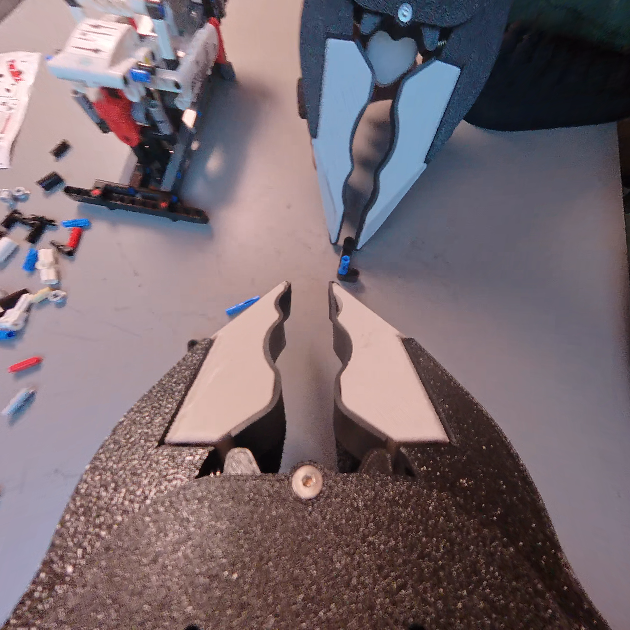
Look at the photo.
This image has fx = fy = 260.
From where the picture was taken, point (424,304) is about 18.2 cm away.
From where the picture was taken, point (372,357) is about 8.8 cm away.
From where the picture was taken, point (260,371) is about 8.2 cm away.
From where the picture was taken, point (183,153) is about 20.0 cm away.
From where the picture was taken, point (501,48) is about 23.4 cm away.
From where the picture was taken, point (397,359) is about 8.7 cm away.
